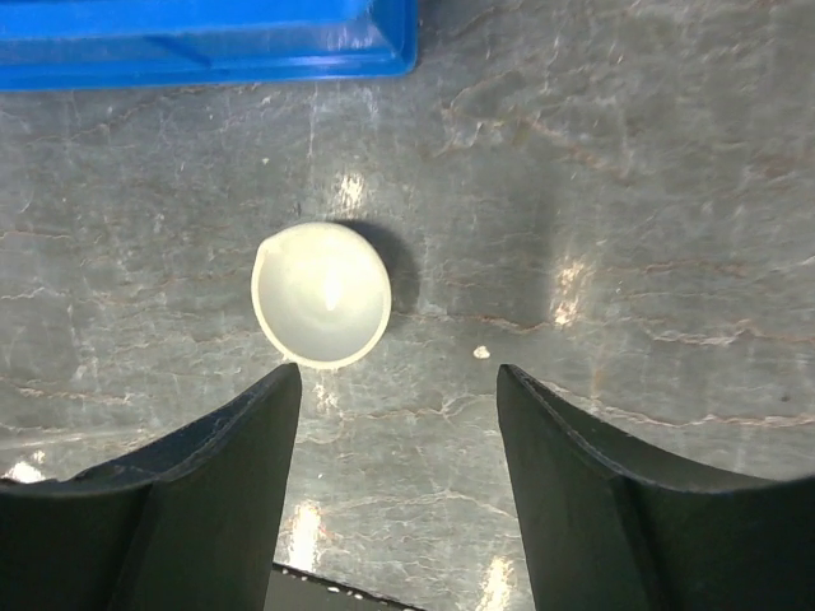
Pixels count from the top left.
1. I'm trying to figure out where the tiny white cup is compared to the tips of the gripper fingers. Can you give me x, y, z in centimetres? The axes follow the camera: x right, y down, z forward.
(-3.6, -3.0, 7.8)
